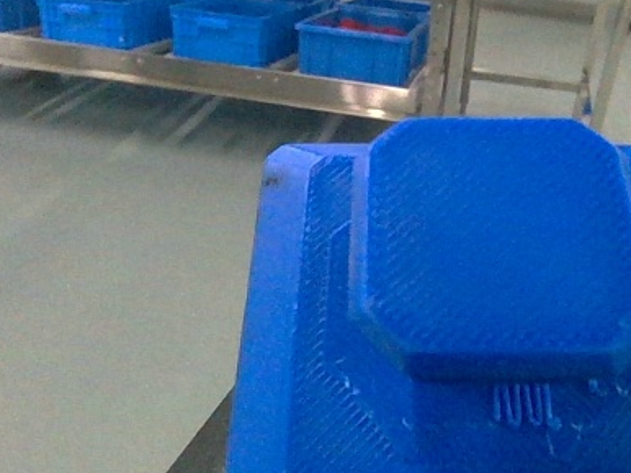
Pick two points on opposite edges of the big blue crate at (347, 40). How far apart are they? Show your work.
Real span ≈ 40.5 cm
Edge pixels: (300, 34), (424, 52)
Span in the image = √((424 − 300)² + (52 − 34)²) = 125 px
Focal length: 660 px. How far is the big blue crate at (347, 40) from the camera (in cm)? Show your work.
Depth = focal length × real span / span in the image = 660 × 40.5 / 125 = 213.8 cm
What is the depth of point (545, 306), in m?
0.06
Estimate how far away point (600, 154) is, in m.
0.07
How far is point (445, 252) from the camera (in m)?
0.06
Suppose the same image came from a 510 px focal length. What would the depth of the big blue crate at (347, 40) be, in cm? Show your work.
Depth = focal length × real span / span in the image = 510 × 40.5 / 125 = 165.2 cm
